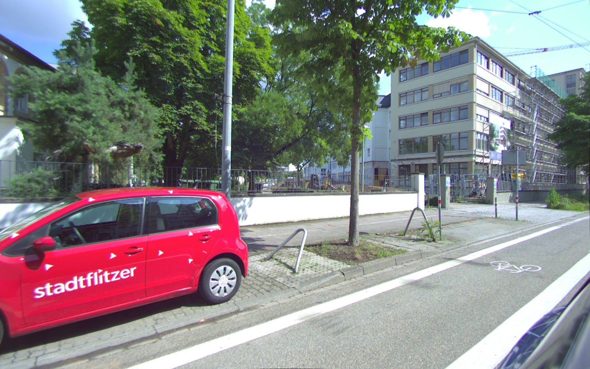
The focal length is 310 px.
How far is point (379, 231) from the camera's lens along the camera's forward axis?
9.28 m

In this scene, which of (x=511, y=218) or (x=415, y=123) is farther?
(x=415, y=123)

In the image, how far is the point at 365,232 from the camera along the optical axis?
9.02m

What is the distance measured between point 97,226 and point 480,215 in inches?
602

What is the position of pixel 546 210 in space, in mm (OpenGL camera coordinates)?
(15585, -1721, -18634)

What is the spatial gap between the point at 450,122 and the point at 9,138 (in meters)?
48.0

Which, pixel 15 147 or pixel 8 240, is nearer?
pixel 8 240

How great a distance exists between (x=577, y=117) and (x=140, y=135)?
31.9 metres

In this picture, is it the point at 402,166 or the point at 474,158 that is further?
the point at 402,166

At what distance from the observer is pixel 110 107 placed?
1247cm

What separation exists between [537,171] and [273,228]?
70618 millimetres

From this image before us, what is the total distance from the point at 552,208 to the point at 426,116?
34.3 m

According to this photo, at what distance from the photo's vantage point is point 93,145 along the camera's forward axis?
8.70m

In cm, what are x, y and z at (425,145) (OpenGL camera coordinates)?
(2526, 636, -5716)

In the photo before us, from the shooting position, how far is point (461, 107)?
144 ft

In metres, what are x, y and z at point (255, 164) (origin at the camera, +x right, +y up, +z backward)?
(-2.13, 0.96, -18.45)

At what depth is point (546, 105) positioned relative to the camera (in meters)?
63.7

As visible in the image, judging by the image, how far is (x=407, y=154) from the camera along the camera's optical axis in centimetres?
5018

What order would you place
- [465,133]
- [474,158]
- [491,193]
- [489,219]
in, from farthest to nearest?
[465,133], [474,158], [491,193], [489,219]

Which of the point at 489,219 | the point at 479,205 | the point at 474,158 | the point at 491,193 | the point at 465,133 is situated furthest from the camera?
the point at 465,133

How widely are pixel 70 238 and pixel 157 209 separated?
1.46 meters

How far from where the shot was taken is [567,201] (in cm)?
2052

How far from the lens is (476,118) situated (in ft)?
139
